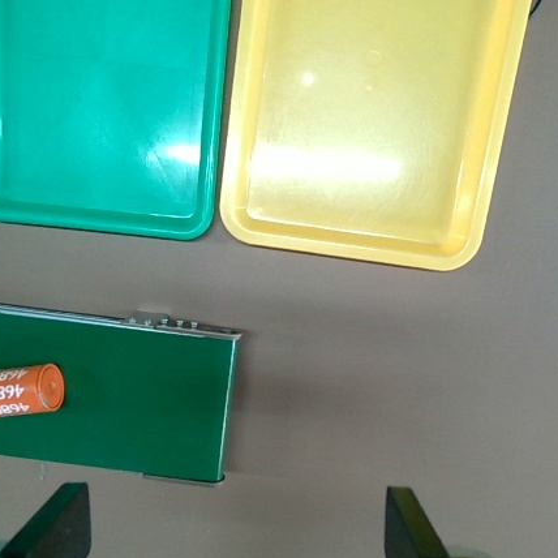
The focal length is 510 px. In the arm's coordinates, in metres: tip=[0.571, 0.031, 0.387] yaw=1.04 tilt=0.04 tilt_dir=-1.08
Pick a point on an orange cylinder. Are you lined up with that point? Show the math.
Orange cylinder: pixel (9, 391)
Spot straight below the gripper: (270, 315)
Error right in the picture: about -0.239 m
Error up in the picture: about -0.052 m
Picture right, in the arm's axes = (cos(yaw), sin(yaw)) = (cos(1.04), sin(1.04)) = (0.506, 0.862)
Picture up, in the arm's axes = (-sin(yaw), cos(yaw)) = (-0.862, 0.506)
Move = error right * picture right + error up * picture up = -0.239 * (0.506, 0.862) + (-0.052) * (-0.862, 0.506) = (-0.076, -0.232) m
Goal = tip + move = (0.571, 0.031) + (-0.076, -0.232) = (0.495, -0.201) m
Length of the move = sqrt((-0.076)^2 + (-0.232)^2) = 0.244 m
Lined up (within 0.02 m)? 0.244 >= 0.02, so no
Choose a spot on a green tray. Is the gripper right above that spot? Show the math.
Green tray: pixel (149, 385)
Spot straight below the gripper: (270, 315)
Error right in the picture: about -0.118 m
Error up in the picture: about -0.056 m
Picture right, in the arm's axes = (cos(yaw), sin(yaw)) = (cos(1.04), sin(1.04)) = (0.506, 0.862)
Picture up, in the arm's axes = (-sin(yaw), cos(yaw)) = (-0.862, 0.506)
Move = error right * picture right + error up * picture up = -0.118 * (0.506, 0.862) + (-0.056) * (-0.862, 0.506) = (-0.011, -0.130) m
Goal = tip + move = (0.571, 0.031) + (-0.011, -0.130) = (0.560, -0.099) m
Length of the move = sqrt((-0.011)^2 + (-0.130)^2) = 0.130 m
Lined up (within 0.02 m)? 0.130 >= 0.02, so no
